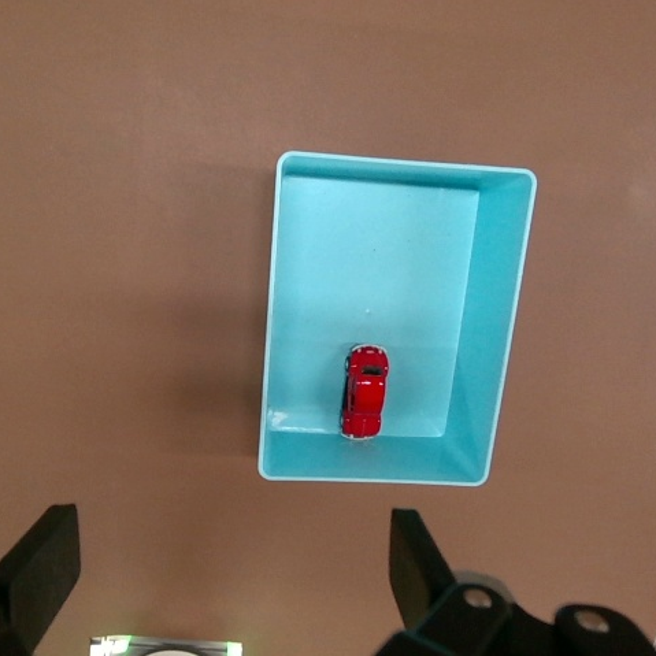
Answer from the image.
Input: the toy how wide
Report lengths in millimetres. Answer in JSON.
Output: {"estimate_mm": 42}
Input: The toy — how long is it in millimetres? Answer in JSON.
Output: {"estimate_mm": 110}
